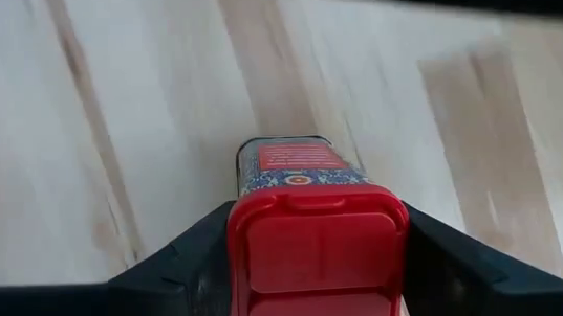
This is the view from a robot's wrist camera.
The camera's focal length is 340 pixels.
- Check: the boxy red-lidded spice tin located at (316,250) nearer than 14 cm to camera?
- Yes.
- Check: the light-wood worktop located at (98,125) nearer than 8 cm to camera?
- No.
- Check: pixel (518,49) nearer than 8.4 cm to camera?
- No.
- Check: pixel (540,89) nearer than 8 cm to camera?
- No.
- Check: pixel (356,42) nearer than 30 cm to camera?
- Yes.
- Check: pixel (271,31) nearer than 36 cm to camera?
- Yes.
